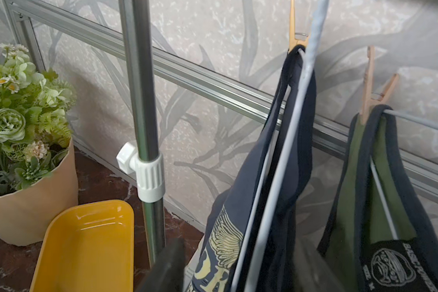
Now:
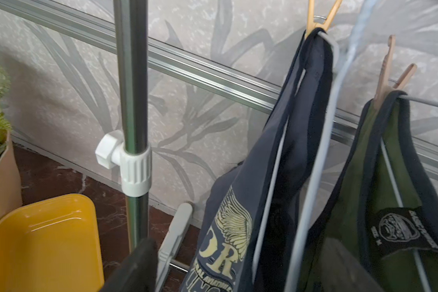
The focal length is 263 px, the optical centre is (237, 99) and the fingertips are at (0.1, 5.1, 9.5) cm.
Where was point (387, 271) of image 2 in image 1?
out of view
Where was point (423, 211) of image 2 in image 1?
[418, 244]
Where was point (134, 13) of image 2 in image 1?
[140, 37]
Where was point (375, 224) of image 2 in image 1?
[368, 261]
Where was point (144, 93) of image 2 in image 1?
[152, 106]
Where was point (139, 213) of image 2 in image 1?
[154, 220]
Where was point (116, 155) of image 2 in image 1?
[132, 161]
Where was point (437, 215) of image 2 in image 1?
[434, 250]
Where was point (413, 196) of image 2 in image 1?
[407, 225]
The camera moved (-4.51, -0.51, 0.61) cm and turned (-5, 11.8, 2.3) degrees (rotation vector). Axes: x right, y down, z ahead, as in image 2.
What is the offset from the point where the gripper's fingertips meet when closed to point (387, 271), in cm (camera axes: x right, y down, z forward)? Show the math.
In image 1: out of view, so can't triangulate
Depth by eye ≈ 18.0 cm
Right of the camera ≈ 10.3 cm
Down from the camera ≈ 11.0 cm
Offset = (right, down, depth) − fingertips = (10.3, 11.0, 18.0) − (0.1, 5.1, 9.5) = (10.2, 5.9, 8.5) cm
Between the fingers? no
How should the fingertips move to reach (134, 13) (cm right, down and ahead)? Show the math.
In image 1: (140, 37)
Lens distortion: small
Without the rotation = (140, 37) rotated by (5, -11.8, -2.3) degrees = (65, 10)
Shift in x = 65 − 134 = -69 px
Pixels from centre = 65 − 237 = -172 px
Depth = (focal length × move right − pixels from centre × move ahead) ÷ shift = (263 × (-4.51) − (-172) × 0.61) ÷ (-69) = (-1186.13 − (-104.92)) ÷ (-69) = -1081.21 ÷ (-69) = 15.7 cm
Right of the camera ≈ -6.1 cm
Down from the camera ≈ -4.8 cm
Offset = (right, down, depth) − fingertips = (-6.1, -4.8, 15.7) − (0.1, 5.1, 9.5) = (-6.2, -9.9, 6.2) cm
Between the fingers? no
